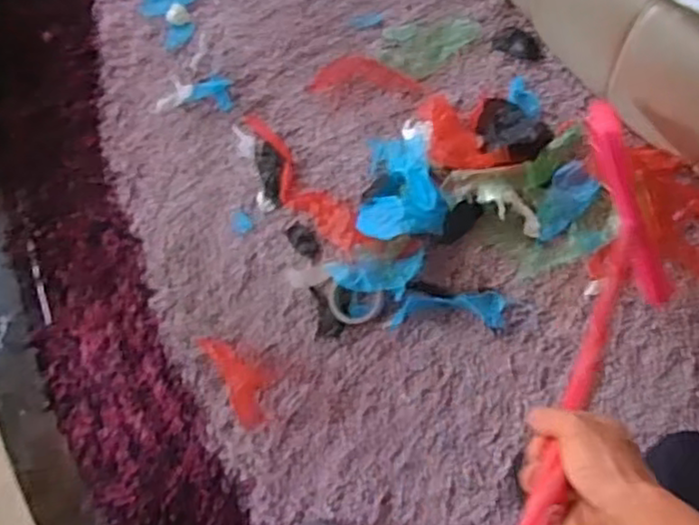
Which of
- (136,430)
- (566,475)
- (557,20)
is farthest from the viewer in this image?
(136,430)

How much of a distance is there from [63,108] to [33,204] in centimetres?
18.4

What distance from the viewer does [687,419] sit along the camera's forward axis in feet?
3.55

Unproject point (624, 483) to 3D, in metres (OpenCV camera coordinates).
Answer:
(0.161, 0.128, 0.400)

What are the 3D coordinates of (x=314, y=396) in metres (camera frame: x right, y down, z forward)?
(-0.049, 0.219, 1.237)

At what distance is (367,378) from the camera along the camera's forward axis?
3.996ft

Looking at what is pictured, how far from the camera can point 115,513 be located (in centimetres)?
130.2

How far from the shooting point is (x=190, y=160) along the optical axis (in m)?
1.33

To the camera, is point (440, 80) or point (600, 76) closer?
point (600, 76)

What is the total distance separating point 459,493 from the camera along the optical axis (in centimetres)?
115.9

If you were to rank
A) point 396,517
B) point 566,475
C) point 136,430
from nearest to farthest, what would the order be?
1. point 566,475
2. point 396,517
3. point 136,430

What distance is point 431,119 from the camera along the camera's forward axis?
119.6 cm

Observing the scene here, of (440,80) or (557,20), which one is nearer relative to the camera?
(557,20)

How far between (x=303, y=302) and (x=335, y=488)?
309mm

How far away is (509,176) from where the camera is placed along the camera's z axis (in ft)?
3.73

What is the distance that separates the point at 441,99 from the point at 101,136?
629 mm

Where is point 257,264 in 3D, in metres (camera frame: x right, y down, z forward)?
(-0.154, -0.002, 1.288)

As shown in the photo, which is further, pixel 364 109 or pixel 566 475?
pixel 364 109

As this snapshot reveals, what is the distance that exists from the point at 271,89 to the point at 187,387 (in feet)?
1.79

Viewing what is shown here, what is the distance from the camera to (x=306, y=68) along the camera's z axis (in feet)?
4.24

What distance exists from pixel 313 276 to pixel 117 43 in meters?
0.59

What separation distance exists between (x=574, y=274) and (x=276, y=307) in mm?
521

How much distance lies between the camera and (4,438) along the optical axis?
4.405 feet
